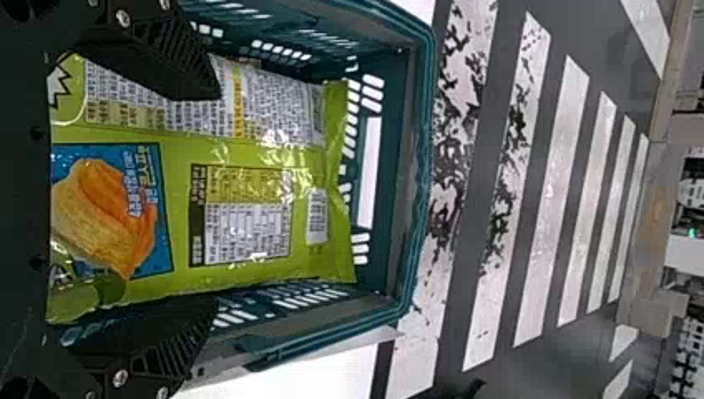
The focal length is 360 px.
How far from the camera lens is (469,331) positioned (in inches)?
88.83

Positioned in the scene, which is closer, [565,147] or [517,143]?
[517,143]

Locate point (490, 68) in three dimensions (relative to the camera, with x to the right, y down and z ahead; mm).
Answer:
(762, -710, 1974)

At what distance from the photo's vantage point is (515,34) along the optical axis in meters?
2.104

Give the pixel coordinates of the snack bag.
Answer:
[183,157]

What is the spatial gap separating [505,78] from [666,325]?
5013mm

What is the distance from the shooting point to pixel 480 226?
7.078 feet

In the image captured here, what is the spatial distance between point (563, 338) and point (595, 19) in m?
2.938

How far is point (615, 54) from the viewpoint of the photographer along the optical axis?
10.992 feet

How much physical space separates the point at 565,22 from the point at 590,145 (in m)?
1.239

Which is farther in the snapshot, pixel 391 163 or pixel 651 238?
pixel 651 238

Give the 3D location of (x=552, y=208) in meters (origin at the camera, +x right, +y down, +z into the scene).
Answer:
(1.594, 0.086, 2.859)

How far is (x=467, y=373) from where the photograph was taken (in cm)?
232.6

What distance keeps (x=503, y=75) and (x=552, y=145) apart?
0.914 metres

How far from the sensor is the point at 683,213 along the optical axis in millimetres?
7149

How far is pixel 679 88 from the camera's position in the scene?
499.1 centimetres

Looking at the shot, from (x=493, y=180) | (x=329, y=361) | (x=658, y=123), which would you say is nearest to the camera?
(x=329, y=361)

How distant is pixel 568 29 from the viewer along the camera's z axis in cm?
258.3
